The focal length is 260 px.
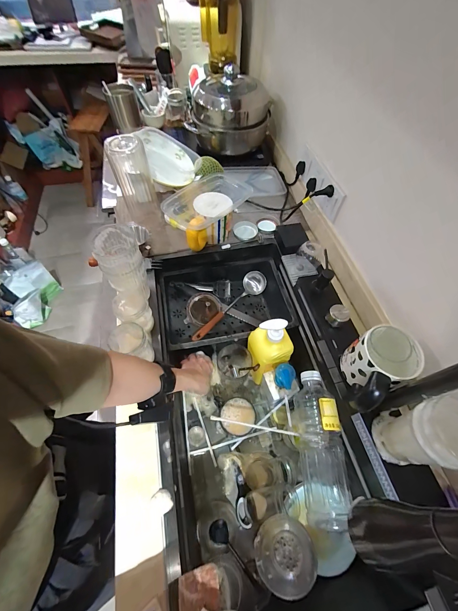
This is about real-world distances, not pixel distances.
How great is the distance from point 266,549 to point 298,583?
5.1 cm

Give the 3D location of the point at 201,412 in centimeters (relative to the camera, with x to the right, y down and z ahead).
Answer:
(-7.2, 27.5, 67.0)

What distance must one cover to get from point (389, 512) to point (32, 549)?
0.354m

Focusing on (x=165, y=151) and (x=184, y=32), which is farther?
(x=184, y=32)

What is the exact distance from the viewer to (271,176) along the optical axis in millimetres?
849

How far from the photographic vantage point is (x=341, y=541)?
1.709 feet

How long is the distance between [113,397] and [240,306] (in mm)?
463

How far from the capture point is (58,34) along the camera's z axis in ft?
4.952

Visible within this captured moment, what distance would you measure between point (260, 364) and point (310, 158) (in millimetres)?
569

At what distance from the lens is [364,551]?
0.804ft

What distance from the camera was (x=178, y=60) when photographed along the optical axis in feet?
3.136

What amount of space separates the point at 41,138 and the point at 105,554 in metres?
2.335

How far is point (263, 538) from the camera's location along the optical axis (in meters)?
0.368

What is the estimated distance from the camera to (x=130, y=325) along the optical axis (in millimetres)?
476

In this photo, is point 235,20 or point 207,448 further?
point 235,20

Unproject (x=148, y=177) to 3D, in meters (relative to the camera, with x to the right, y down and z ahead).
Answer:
(-0.199, -0.318, 0.647)

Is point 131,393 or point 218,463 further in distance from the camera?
point 218,463

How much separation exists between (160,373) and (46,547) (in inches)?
8.62

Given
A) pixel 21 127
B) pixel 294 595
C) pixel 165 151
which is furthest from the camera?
pixel 21 127

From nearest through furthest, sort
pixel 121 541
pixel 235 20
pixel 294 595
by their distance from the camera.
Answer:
pixel 294 595 < pixel 121 541 < pixel 235 20

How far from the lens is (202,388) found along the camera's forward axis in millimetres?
506

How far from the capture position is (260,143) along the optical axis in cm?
86.5

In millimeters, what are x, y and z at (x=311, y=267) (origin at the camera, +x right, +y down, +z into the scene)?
(209, -95, 656)
